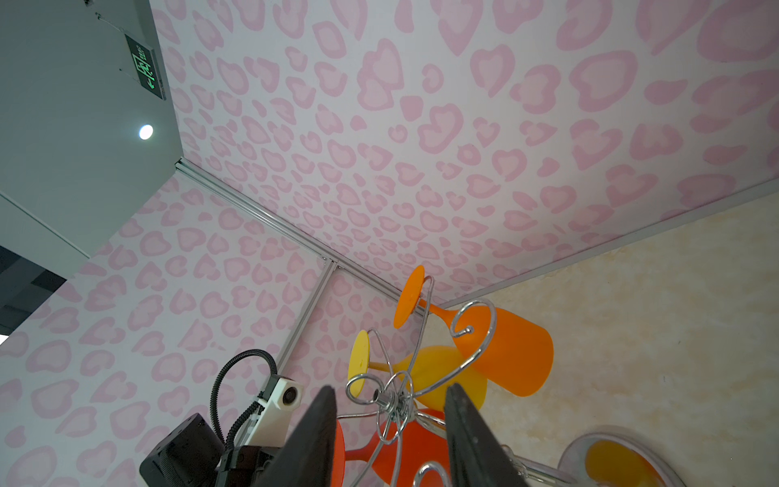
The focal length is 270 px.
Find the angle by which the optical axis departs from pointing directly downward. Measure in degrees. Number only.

78

